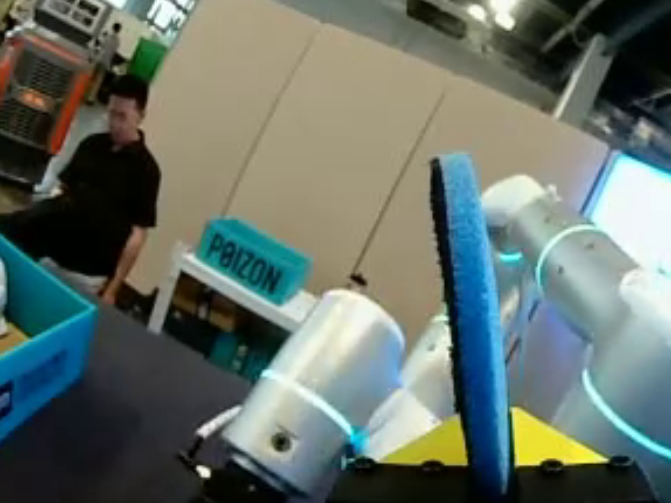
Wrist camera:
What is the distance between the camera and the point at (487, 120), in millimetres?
2092 mm
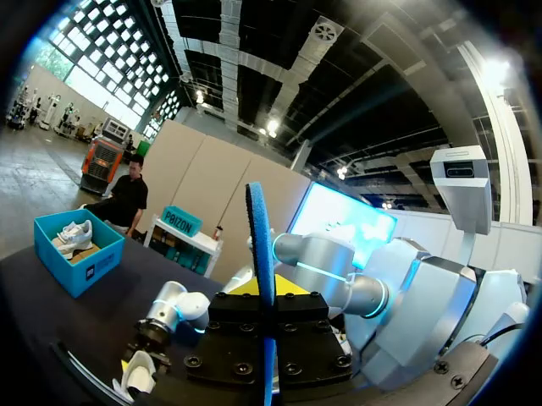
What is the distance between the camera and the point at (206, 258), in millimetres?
1794 mm
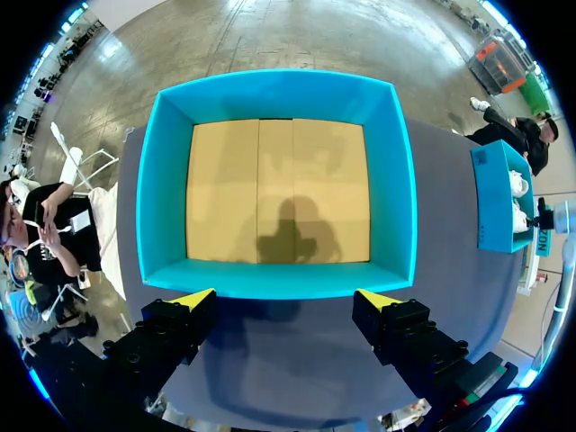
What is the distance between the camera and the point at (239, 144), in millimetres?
338 mm
